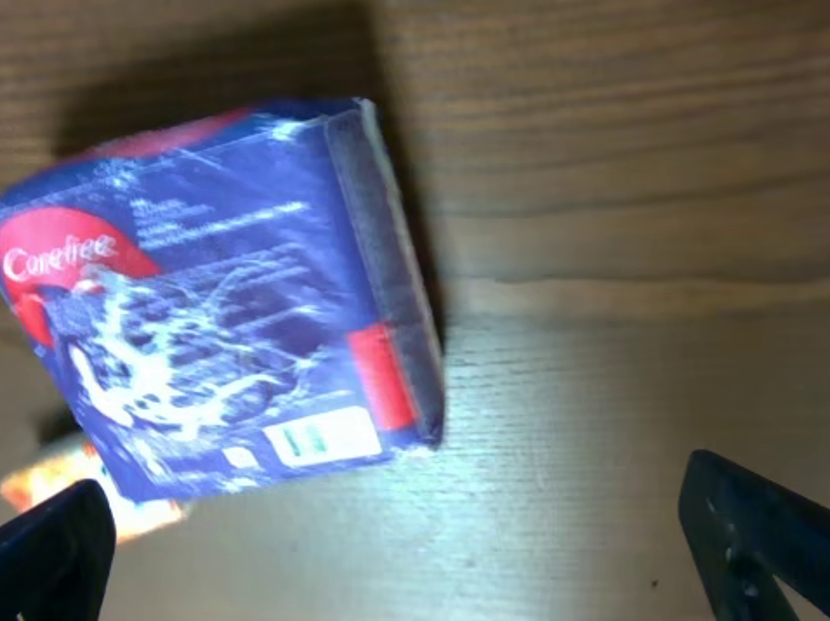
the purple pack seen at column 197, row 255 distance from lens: 16.1cm
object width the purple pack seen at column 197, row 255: 12.5cm
